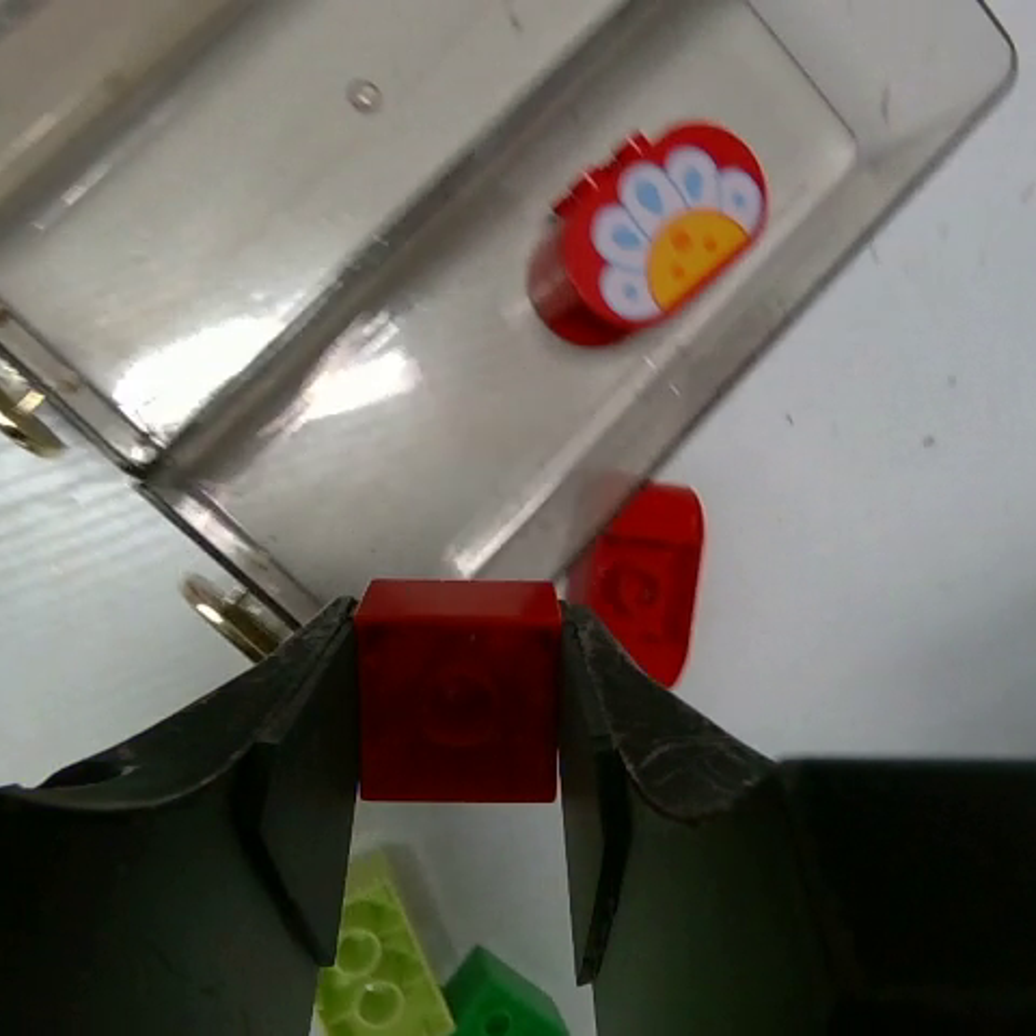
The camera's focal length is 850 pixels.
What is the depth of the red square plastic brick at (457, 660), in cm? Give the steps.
Real span ≈ 3.4 cm
Edge pixels: (457, 583), (457, 799)
Span in pixels = 799 - 583 = 216 px
Distance = focal length · real span / span in pixels = 850 · 3.4 / 216 = 13.4 cm
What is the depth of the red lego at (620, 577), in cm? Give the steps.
Real span ≈ 3.5 cm
Edge pixels: (573, 571), (697, 589)
Span in pixels = √((697 - 573)² + (589 - 571)²) = 125 px
Distance = focal length · real span / span in pixels = 850 · 3.5 / 125 = 23.8 cm
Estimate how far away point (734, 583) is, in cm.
26.5
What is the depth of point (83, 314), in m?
0.22
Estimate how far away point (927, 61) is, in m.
0.27
